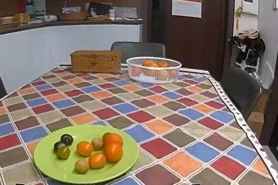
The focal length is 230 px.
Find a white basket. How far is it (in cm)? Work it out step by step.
Location: (153, 78)
Endpoints: (127, 70), (179, 70)
Span in pixels = 179 - 127 = 52 px
Physical span ~ 23.8 cm
Depth = focal length * physical span / span in pixels = 230 * 23.8 / 52 = 105.3 cm
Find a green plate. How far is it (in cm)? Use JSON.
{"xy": [44, 163], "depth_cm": 44.0}
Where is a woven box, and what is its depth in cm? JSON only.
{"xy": [95, 61], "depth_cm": 112.9}
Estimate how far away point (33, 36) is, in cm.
185.4
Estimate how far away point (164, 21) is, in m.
2.32
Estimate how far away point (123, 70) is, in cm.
120.2
